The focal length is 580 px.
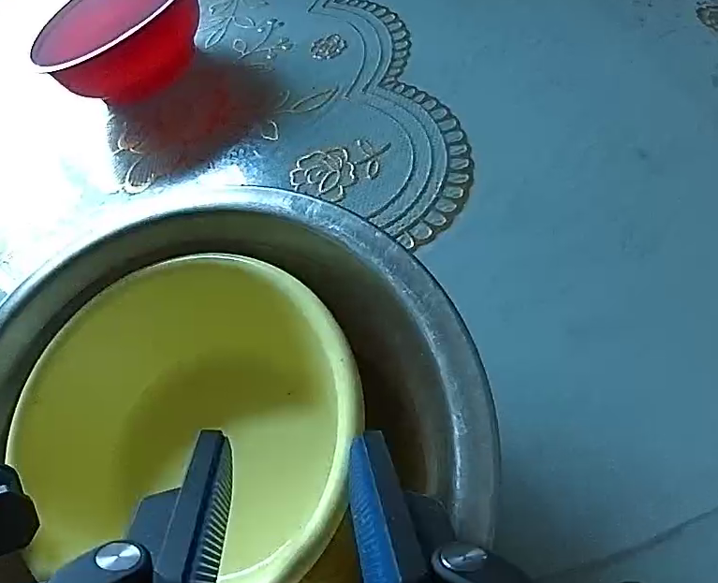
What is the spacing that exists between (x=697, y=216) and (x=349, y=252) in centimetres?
14.5

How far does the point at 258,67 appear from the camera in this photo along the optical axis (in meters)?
0.30

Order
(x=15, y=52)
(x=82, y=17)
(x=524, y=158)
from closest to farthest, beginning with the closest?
1. (x=524, y=158)
2. (x=82, y=17)
3. (x=15, y=52)

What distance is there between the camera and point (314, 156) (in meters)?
0.26

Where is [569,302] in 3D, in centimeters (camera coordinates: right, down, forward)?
(7.5, 0.4, 19.4)

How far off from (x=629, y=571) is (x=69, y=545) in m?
0.18

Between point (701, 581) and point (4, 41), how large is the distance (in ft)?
2.13

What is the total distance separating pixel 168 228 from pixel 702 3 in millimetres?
311

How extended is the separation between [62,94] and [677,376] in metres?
0.40

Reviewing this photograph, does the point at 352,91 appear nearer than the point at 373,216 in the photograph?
No

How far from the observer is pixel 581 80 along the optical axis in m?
0.25

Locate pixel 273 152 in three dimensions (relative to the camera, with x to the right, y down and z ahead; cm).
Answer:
(-4.0, -6.6, 26.5)

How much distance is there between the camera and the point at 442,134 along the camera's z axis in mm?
247

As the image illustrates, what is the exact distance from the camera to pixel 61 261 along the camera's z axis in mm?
182

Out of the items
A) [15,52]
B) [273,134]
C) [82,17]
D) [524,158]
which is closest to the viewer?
[524,158]

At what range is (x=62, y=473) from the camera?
0.554 feet

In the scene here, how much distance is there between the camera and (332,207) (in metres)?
0.17

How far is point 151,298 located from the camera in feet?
0.59

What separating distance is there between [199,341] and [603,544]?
14.5 centimetres

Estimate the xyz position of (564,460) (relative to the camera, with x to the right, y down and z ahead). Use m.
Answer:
(0.066, 0.053, 0.168)

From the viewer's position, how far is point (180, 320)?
7.19 inches

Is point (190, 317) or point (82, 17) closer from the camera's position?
point (190, 317)

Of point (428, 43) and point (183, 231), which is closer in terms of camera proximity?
point (183, 231)
